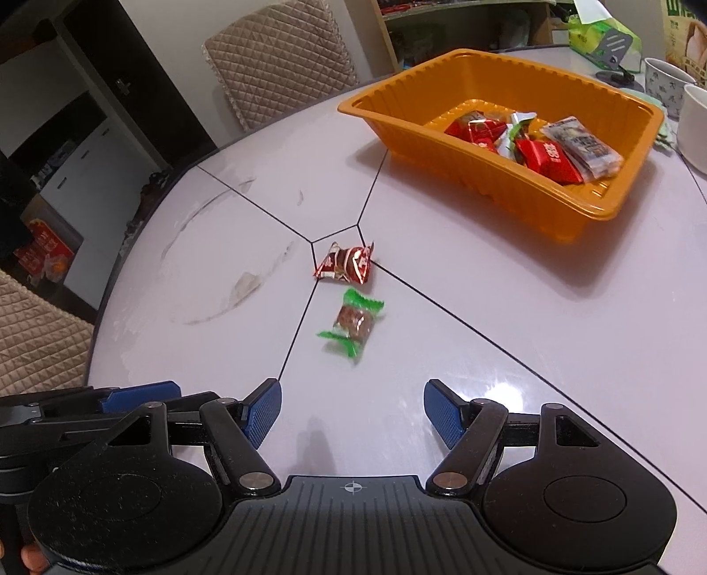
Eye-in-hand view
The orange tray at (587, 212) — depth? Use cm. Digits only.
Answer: 14.5
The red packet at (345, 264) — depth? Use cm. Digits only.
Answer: 25.0
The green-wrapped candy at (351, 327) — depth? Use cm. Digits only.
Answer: 21.9
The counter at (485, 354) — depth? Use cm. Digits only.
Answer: 19.5
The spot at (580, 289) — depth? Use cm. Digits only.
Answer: 19.3
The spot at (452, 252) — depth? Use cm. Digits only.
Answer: 24.4
